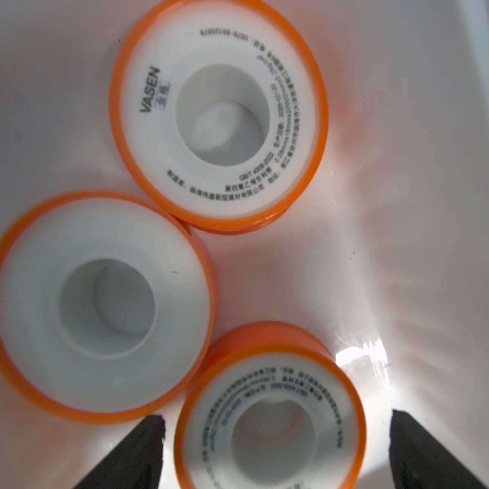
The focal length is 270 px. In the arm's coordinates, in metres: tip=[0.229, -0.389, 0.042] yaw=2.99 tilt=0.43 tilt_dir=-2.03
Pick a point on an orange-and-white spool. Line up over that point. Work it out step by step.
Orange-and-white spool: pixel (206, 53)
Going straight down, the gripper lands at: (267, 380)
Gap right in the image ~ -0.022 m
Gap up in the image ~ 0.113 m
Image right, in the arm's axes = (cos(yaw), sin(yaw)) = (cos(2.99), sin(2.99)) = (-0.989, 0.151)
Image up, in the arm's axes = (-sin(yaw), cos(yaw)) = (-0.151, -0.989)
Move = gap right * image right + gap up * image up = -0.022 * (-0.989, 0.151) + 0.113 * (-0.151, -0.989) = (0.005, -0.115) m
Target = tip + move = (0.229, -0.389) + (0.005, -0.115) = (0.234, -0.504) m
Length of the move = sqrt(0.005**2 + (-0.115)**2) = 0.115 m
Lined up before moving (within 0.02 m)? 0.115 >= 0.02, so no
